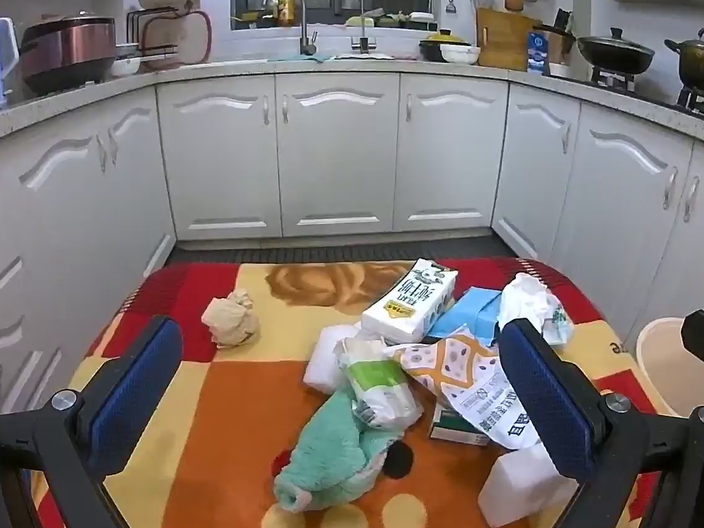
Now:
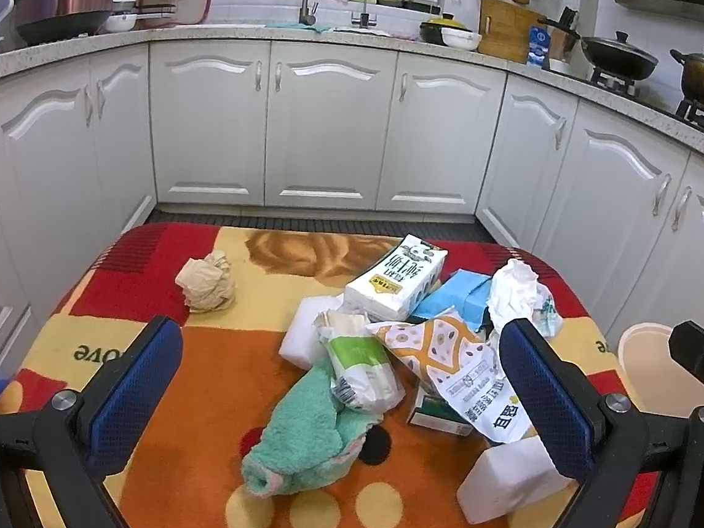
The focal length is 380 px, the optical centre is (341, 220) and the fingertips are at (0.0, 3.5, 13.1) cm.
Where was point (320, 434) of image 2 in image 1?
[345, 452]
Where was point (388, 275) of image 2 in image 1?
[401, 299]
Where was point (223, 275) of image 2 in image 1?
[246, 311]
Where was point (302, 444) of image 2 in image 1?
[328, 462]
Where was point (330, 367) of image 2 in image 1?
[351, 391]
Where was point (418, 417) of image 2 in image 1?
[437, 431]
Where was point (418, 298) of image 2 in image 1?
[432, 319]
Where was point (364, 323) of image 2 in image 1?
[381, 347]
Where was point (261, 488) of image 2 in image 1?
[292, 505]
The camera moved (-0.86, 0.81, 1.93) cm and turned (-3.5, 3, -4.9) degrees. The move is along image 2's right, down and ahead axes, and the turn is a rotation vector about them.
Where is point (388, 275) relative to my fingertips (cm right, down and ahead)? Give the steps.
In image 1: (401, 299)
Lens distortion: too large to triangulate
Estimated depth ≈ 31.9 cm
Right of the camera = (x - centre x) * depth / focal length = (388 - 341) * 31.9 / 380 = 3.9 cm
Down from the camera = (y - centre y) * depth / focal length = (275 - 220) * 31.9 / 380 = 4.6 cm
Offset = (right, down, depth) - fingertips = (3.9, 4.6, 31.9) - (0.0, 3.5, 13.1) = (3.9, 1.1, 18.8) cm
Between the fingers? no
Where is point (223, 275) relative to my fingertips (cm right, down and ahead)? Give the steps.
In image 1: (246, 311)
Lens distortion: small
Without the rotation = (246, 311) rotated by (3.5, -3, 4.9) degrees = (219, 279)
Disparity in x = 219 - 223 = -4 px, too small to triangulate
Estimated depth ≈ 33.1 cm
Right of the camera ≈ -10.7 cm
Down from the camera ≈ 5.0 cm
Offset = (right, down, depth) - fingertips = (-10.7, 5.0, 33.1) - (0.0, 3.5, 13.1) = (-10.7, 1.5, 20.0) cm
Between the fingers? no
